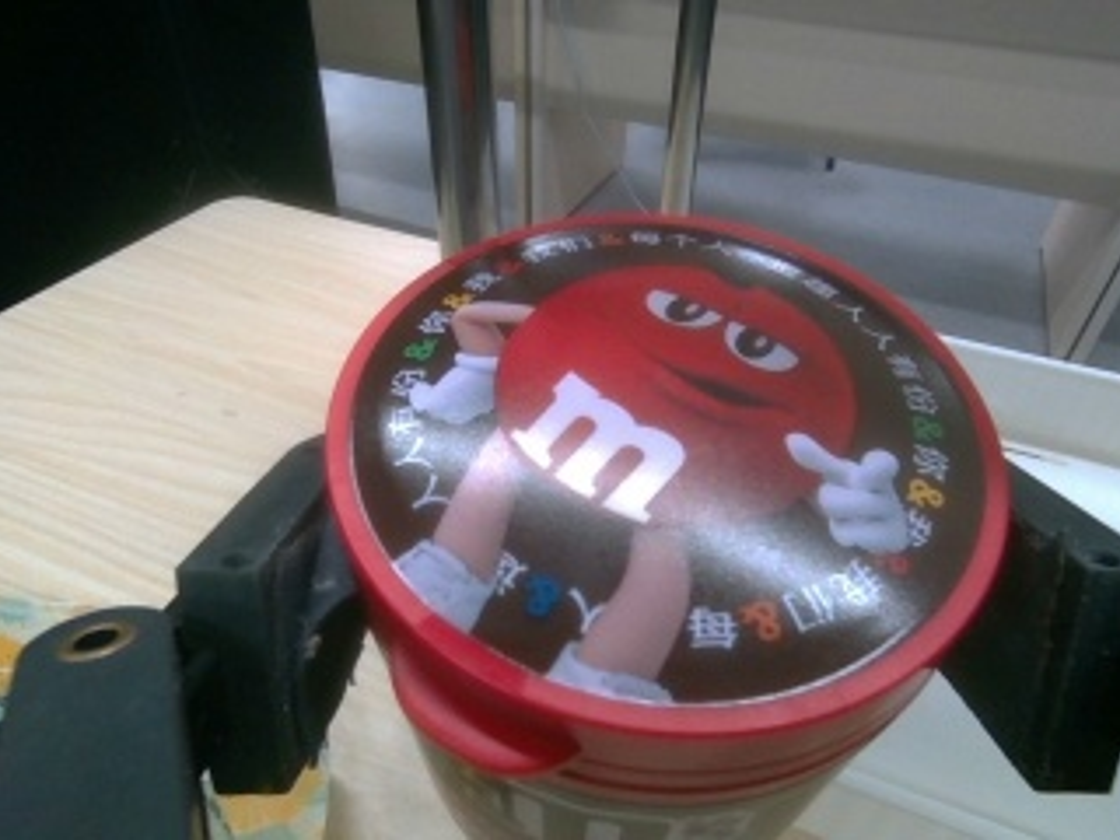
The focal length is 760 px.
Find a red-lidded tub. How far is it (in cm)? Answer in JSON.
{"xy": [663, 453], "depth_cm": 7.4}
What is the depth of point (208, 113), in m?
1.26
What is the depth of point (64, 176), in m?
1.09
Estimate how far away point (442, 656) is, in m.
0.06
